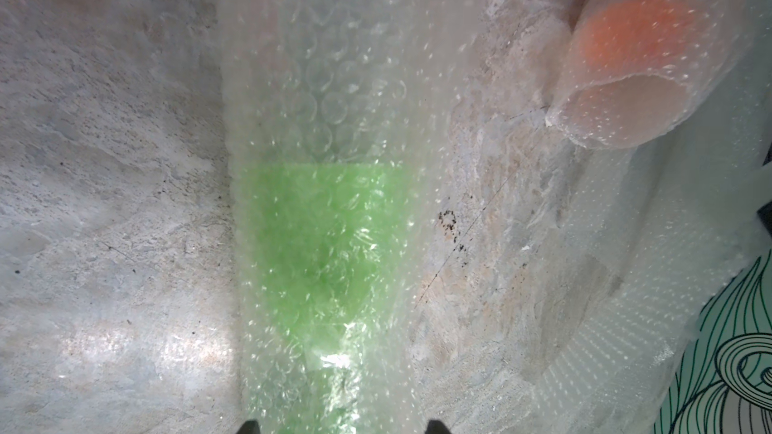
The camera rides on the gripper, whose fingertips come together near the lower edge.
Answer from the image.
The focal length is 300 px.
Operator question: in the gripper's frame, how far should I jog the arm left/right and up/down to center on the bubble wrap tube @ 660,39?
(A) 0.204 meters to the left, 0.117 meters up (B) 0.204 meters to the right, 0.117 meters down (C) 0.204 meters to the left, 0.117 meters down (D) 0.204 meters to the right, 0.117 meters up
(D)
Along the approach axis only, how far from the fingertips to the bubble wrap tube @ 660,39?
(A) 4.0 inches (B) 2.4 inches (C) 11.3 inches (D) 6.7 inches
(D)
